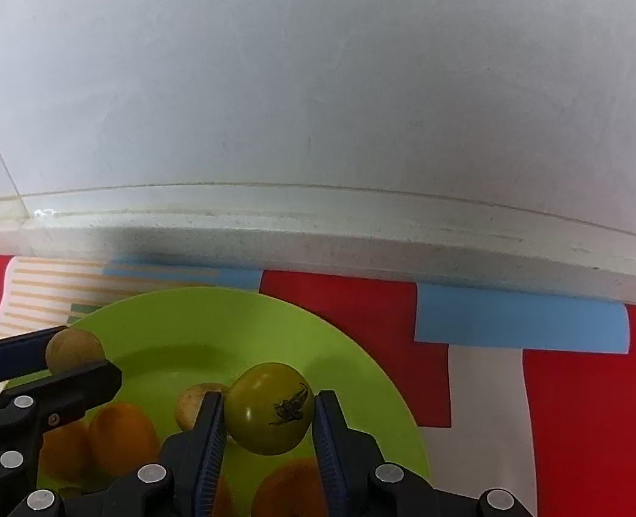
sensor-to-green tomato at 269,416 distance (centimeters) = 10
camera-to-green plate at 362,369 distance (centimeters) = 16
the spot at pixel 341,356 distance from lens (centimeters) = 17
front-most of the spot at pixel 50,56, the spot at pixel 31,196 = spot at pixel 50,56
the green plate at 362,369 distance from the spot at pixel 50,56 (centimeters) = 23
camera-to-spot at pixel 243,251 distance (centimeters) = 21
